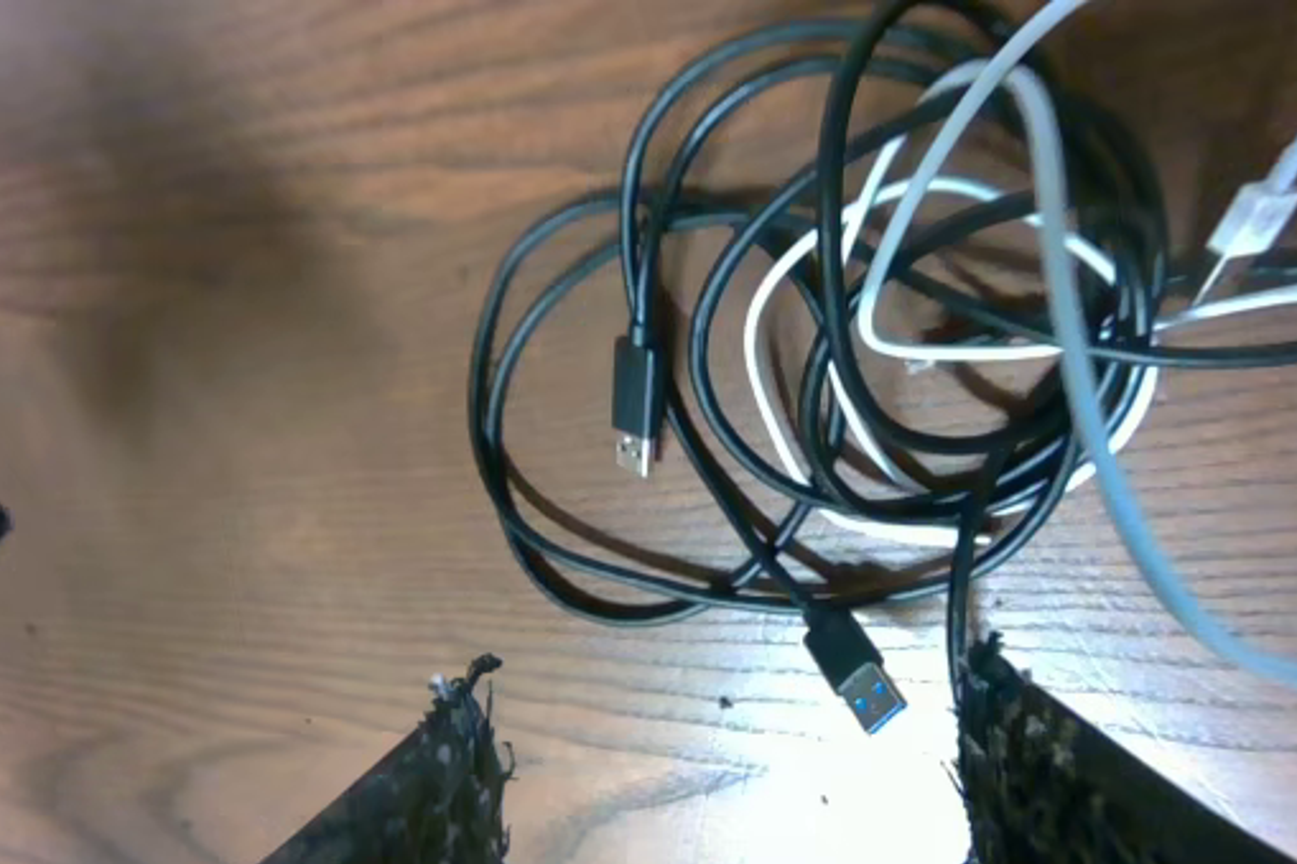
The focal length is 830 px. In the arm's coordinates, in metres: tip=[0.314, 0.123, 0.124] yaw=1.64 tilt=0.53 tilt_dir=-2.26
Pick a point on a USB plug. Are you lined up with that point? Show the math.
USB plug: pixel (638, 368)
Going straight down, the gripper lands at: (905, 554)
Gap right in the picture ~ -0.072 m
Gap up in the picture ~ 0.049 m
Picture right, in the arm's axes = (cos(yaw), sin(yaw)) = (cos(1.64), sin(1.64)) = (-0.069, 0.998)
Picture up, in the arm's axes = (-sin(yaw), cos(yaw)) = (-0.998, -0.069)
Move = gap right * picture right + gap up * picture up = -0.072 * (-0.069, 0.998) + 0.049 * (-0.998, -0.069) = (-0.044, -0.075) m
Goal = tip + move = (0.314, 0.123) + (-0.044, -0.075) = (0.270, 0.048) m
Distance to move = sqrt((-0.044)**2 + (-0.075)**2) = 0.087 m
Lined up (within 0.02 m)? 0.087 >= 0.02, so no
